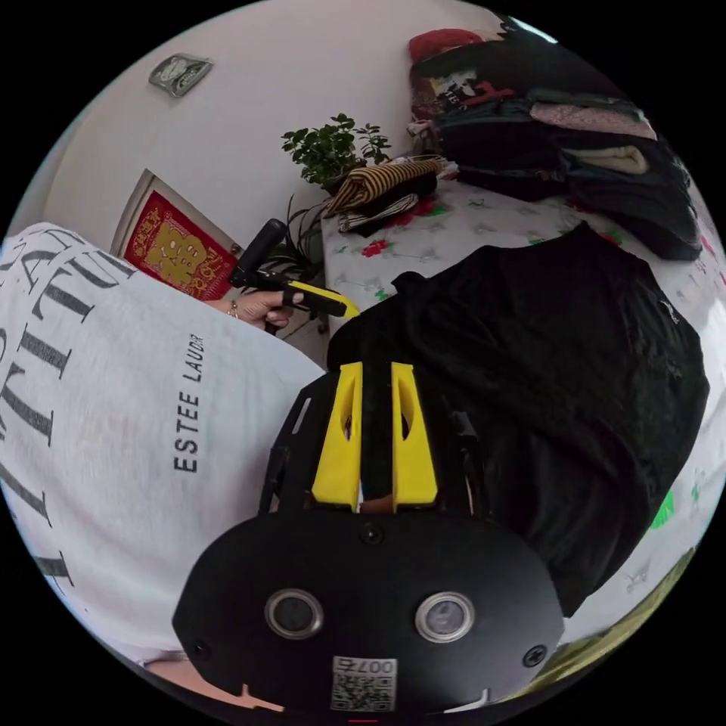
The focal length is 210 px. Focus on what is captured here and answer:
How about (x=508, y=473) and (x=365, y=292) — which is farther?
(x=365, y=292)

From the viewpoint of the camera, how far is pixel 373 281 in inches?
17.93

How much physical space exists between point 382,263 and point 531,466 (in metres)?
0.49

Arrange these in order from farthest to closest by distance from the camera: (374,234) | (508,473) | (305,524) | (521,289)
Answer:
(374,234), (521,289), (508,473), (305,524)

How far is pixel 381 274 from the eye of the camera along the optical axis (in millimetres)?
454

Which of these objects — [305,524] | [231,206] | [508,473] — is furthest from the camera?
[231,206]

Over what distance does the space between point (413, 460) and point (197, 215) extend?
6.444ft

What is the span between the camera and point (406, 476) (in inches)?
2.47

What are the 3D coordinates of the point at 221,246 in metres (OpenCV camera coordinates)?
(-1.123, -0.957, 1.290)

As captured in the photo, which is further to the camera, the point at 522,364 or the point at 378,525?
the point at 522,364

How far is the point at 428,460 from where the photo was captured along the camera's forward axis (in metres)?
0.07

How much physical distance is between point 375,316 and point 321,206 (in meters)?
1.18

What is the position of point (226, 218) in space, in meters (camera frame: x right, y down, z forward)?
(-0.931, -1.019, 1.046)

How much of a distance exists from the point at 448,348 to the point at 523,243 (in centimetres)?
29.5

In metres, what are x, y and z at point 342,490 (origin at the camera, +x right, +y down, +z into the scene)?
(-0.006, 0.038, 0.060)

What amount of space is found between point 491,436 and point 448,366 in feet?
0.35

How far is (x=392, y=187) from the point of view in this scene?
1.579 ft

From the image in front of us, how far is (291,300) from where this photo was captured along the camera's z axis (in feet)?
0.92

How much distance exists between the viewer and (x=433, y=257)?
0.40 metres

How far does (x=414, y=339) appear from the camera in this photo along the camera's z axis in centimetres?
31.2

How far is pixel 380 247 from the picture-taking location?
1.708 ft

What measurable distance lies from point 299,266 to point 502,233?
1196 mm
